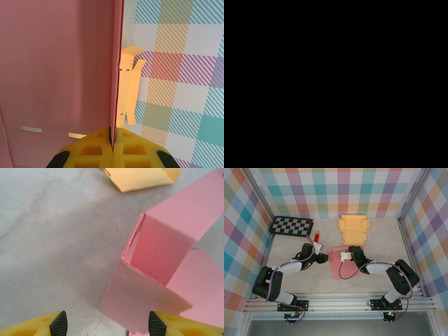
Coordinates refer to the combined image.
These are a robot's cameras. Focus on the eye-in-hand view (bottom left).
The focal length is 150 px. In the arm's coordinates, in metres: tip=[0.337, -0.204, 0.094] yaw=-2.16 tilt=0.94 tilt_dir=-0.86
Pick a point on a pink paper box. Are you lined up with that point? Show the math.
Pink paper box: at (159, 249)
Where the gripper would land if lowered straight down: (81, 325)
Error right in the image ≈ 0.031 m
Error up in the image ≈ 0.045 m
Image right, in the arm's axes = (cos(yaw), sin(yaw)) = (cos(-2.16), sin(-2.16)) = (-0.556, -0.831)
Image up, in the arm's axes = (-sin(yaw), cos(yaw)) = (0.831, -0.556)
Move = error right * image right + error up * image up = 0.031 * (-0.556, -0.831) + 0.045 * (0.831, -0.556) = (0.020, -0.051) m
Goal = tip + move = (0.337, -0.204) + (0.020, -0.051) = (0.357, -0.255) m
Distance to move = sqrt(0.020^2 + (-0.051)^2) = 0.055 m
Lined up (within 0.02 m)? 0.055 >= 0.02, so no
